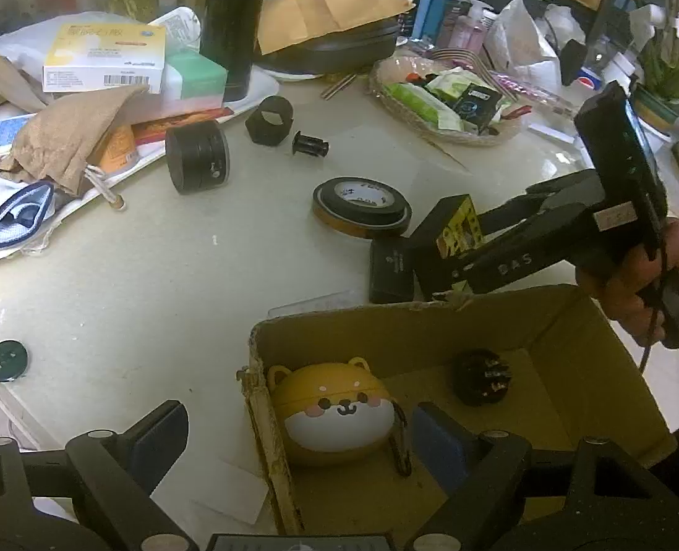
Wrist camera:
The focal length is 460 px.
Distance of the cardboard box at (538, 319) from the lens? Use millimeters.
312 mm.
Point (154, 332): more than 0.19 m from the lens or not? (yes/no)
Yes.
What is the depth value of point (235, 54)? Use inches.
18.5 in.
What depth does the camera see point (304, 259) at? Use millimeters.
362 mm.
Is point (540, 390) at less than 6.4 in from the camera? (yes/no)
No.
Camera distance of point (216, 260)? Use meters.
0.338 m.
